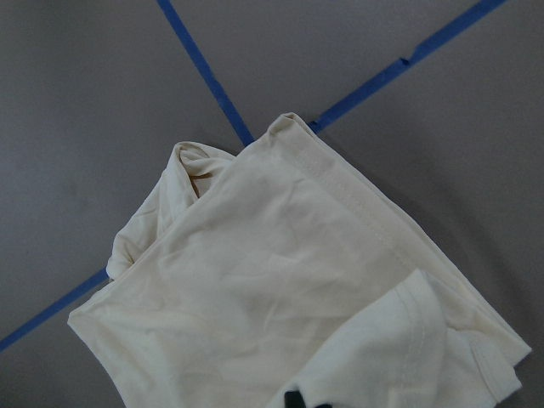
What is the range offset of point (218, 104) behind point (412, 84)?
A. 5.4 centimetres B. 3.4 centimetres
A. 5.4 centimetres
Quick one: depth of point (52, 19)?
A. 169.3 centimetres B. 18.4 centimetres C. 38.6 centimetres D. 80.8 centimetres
C. 38.6 centimetres
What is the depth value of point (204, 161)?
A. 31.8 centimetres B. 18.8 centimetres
A. 31.8 centimetres
